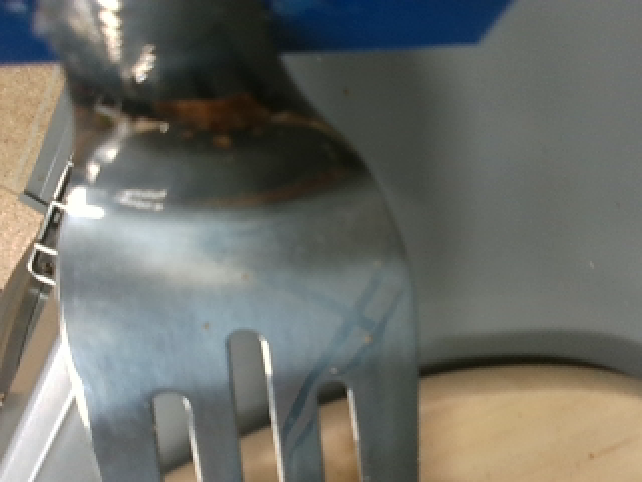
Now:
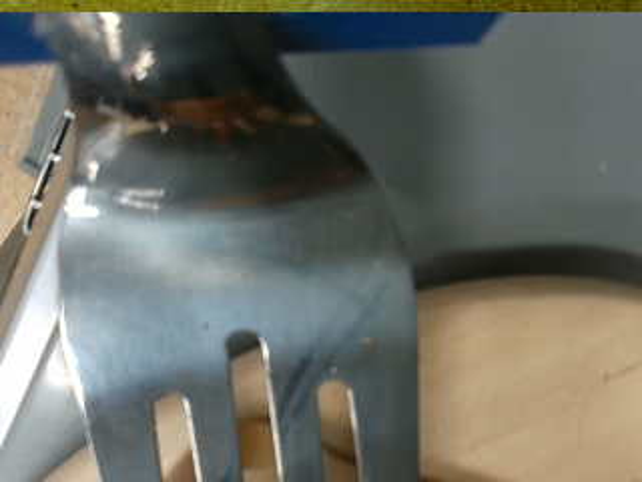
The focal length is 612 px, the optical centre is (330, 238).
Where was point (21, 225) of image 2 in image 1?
[26, 263]
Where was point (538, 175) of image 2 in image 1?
[528, 270]
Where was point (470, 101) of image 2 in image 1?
[465, 207]
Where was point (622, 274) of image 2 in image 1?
[606, 353]
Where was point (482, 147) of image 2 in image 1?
[476, 246]
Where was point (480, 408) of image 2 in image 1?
out of view
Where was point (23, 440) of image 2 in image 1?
out of view
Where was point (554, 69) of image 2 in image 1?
[543, 179]
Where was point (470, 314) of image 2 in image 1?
[466, 406]
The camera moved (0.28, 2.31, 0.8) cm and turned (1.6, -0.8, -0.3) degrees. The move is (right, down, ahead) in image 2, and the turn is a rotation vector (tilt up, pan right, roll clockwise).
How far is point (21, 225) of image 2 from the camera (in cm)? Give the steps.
Same point in image 1: (26, 263)
Lens distortion: small
Without the rotation = (26, 263) rotated by (-1.6, 0.8, 0.3) degrees = (36, 278)
Shift in y = 278 - 225 = 53 px
Pixels from centre = 278 - 238 = 40 px
Depth = (focal length * move down - pixels from centre * move ahead) / shift = (612 * 2.31 - 40 * 0.8) / 53 = (1413.72 - 32) / 53 = 1381.72 / 53 = 26.1 cm
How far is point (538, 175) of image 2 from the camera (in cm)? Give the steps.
Same point in image 1: (528, 270)
Lens distortion: small
Without the rotation = (528, 270) rotated by (-1.6, 0.8, 0.3) degrees = (538, 288)
Shift in y = 288 - 175 = 113 px
Pixels from centre = 288 - 238 = 50 px
Depth = (focal length * move down - pixels from centre * move ahead) / shift = (612 * 2.31 - 50 * 0.8) / 113 = (1413.72 - 40) / 113 = 1373.72 / 113 = 12.2 cm
